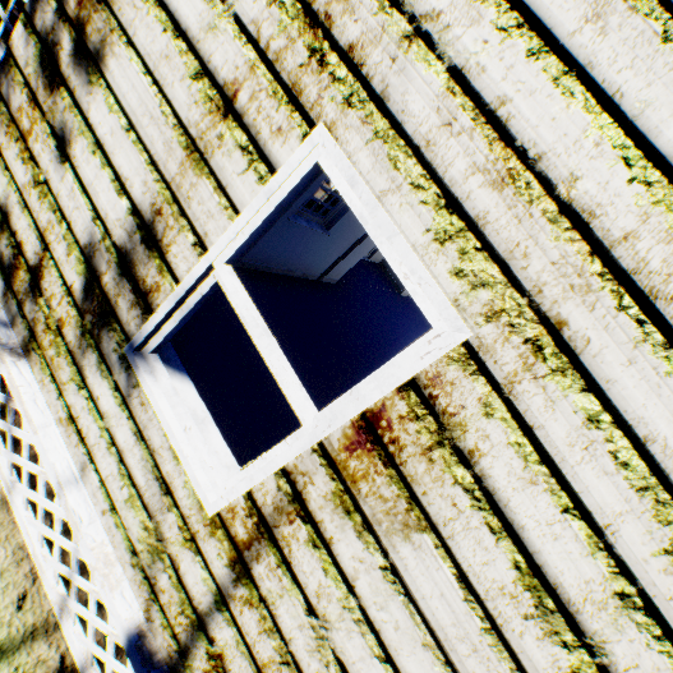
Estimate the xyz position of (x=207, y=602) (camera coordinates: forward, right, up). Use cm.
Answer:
(212, -68, -140)

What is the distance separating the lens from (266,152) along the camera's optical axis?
1837 mm

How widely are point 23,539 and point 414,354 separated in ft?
11.2

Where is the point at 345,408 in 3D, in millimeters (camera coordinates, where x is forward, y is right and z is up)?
(1664, 40, -297)

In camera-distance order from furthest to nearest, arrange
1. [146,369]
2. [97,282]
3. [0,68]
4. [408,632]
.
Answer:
[0,68], [97,282], [146,369], [408,632]

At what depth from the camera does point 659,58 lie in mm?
1156

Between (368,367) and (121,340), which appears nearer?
(121,340)

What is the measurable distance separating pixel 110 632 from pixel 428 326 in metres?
10.3

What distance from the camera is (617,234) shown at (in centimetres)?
121

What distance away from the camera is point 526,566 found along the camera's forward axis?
135cm

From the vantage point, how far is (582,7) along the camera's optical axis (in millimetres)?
1248

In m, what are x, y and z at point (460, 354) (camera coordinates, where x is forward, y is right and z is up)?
(1.45, 0.45, -0.07)

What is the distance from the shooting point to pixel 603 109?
122cm

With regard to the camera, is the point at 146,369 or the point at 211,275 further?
the point at 146,369

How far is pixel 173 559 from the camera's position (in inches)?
88.0

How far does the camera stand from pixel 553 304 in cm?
130

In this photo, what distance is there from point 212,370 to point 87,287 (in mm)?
1828

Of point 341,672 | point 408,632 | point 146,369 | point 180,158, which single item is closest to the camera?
point 408,632

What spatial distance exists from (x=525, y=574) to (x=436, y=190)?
139cm

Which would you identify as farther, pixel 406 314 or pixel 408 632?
pixel 406 314

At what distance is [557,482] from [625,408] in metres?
0.32

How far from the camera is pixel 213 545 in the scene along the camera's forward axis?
6.82ft

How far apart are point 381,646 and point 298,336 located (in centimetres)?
451
